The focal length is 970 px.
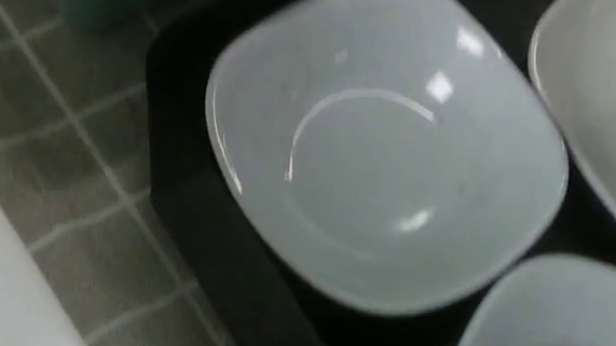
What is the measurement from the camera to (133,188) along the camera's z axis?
14.44 inches

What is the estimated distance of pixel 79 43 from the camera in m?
0.391

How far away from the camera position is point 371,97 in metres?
0.395

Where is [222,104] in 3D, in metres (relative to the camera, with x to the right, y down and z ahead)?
(-0.031, -0.025, 0.357)

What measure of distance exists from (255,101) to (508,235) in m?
0.107

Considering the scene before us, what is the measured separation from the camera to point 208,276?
33.1 cm

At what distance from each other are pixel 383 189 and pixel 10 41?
15.4 cm

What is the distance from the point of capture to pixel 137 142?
37.6cm

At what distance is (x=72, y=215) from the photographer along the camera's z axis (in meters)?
0.359

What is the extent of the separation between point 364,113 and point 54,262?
0.432ft

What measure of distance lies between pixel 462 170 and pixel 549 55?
6.6 centimetres

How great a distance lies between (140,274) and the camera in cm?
35.2

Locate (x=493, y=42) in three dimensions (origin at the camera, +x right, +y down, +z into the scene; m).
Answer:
(0.075, -0.052, 0.392)

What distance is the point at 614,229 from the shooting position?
0.390m

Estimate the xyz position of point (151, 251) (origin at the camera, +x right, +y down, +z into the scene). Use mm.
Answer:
(-57, 29, 357)

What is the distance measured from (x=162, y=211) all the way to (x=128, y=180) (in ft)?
0.112

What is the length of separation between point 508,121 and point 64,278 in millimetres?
179

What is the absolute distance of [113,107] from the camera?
0.381m
